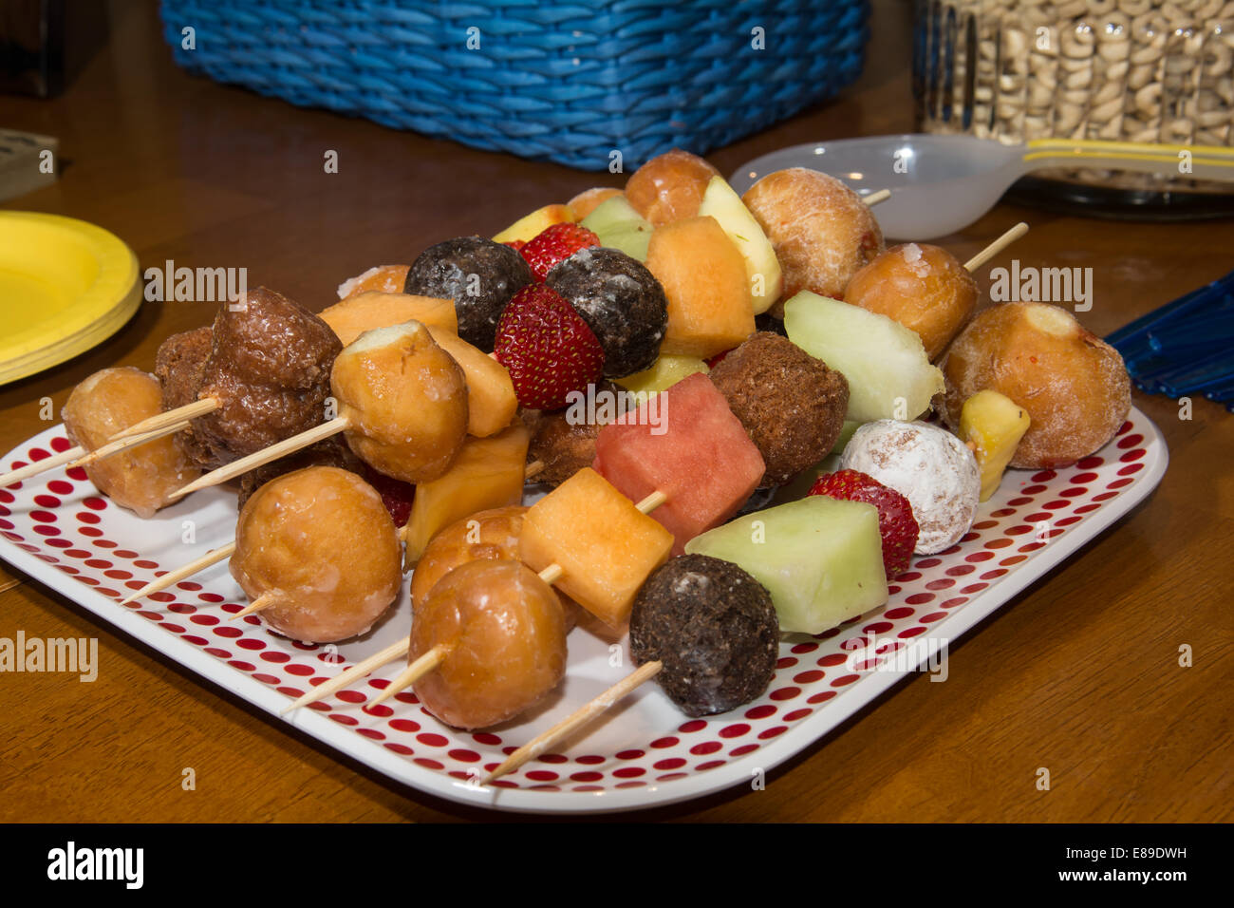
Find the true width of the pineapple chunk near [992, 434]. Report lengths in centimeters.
I'd put it at 1.7cm.
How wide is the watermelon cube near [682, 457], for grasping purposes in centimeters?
Around 3.4cm, I'd say.
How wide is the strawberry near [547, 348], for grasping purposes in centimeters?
3.0cm wide.
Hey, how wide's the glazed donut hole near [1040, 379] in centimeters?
I'd say 4.2cm.
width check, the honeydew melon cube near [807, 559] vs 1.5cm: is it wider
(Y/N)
Y
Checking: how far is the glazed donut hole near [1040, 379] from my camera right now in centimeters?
48.1cm from the camera.
